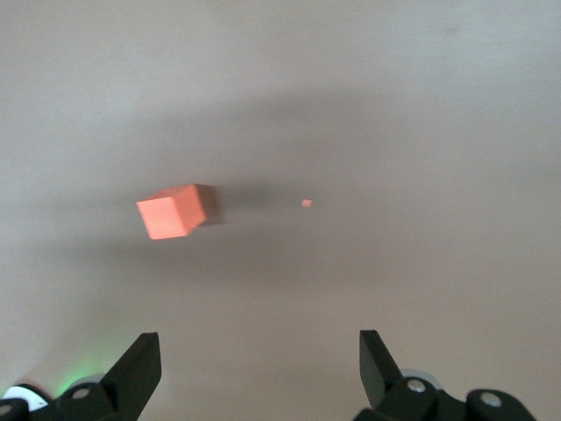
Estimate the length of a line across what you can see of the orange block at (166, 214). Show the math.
Physical size ≈ 8.8 cm
Opposite edges: (144, 221), (201, 204)
Apparent size = √((201 − 144)² + (221 − 204)²) = 59 px
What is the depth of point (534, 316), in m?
0.46
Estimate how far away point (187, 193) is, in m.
0.49
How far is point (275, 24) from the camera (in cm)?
40.5
